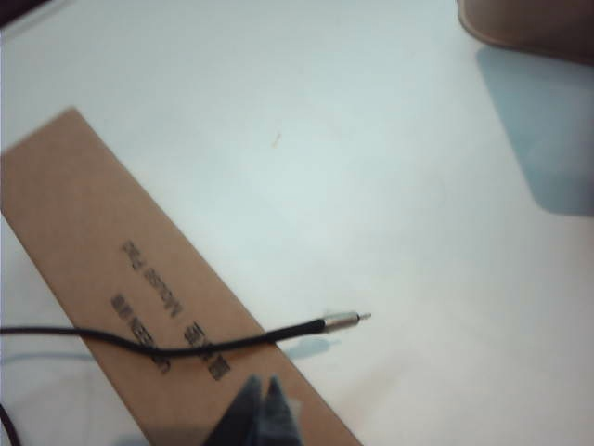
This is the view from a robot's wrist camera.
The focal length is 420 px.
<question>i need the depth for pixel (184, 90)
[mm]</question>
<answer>It's roughly 353 mm from the lens.</answer>
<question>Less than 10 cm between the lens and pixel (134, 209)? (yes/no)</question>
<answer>no</answer>
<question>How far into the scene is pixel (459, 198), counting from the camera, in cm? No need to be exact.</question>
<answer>The depth is 30 cm.</answer>
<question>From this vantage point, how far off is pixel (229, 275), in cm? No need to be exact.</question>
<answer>Depth: 28 cm.</answer>
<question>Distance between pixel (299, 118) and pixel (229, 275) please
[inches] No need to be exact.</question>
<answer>Roughly 5 in in a straight line.</answer>
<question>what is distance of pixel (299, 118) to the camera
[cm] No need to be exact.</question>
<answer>That's 33 cm.</answer>
